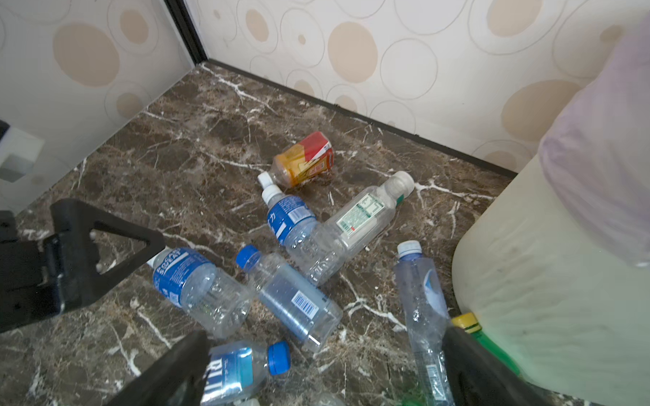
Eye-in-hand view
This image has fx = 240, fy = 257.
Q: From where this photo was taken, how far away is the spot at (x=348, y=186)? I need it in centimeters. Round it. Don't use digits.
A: forty-four centimetres
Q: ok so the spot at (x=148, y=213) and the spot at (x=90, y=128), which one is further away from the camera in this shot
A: the spot at (x=90, y=128)
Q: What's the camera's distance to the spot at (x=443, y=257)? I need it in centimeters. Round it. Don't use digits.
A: thirty-eight centimetres
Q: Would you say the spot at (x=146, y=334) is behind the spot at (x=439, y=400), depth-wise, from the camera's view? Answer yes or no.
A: yes
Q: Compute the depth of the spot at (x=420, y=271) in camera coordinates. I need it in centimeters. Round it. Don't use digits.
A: thirty-one centimetres
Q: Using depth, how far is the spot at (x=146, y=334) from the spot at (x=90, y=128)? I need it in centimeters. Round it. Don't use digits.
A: forty-five centimetres
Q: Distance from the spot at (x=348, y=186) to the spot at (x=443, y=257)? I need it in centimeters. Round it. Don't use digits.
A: nineteen centimetres
